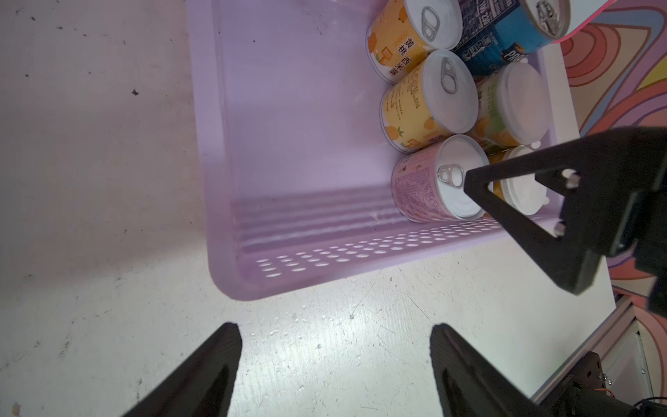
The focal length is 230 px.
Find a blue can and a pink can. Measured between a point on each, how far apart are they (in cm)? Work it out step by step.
Blue can: at (505, 39), depth ≈ 21.6 cm
Pink can: at (422, 191), depth ≈ 21.8 cm
Difference across the image ≈ 15.3 cm
Depth difference = 21.8 - 21.6 = 0.2 cm
Total distance = √(difference across the image² + depth difference²) = √(15.3² + 0.2²) = 15.3 cm
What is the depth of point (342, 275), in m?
0.132
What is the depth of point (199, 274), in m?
0.175
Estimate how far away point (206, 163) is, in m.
0.112
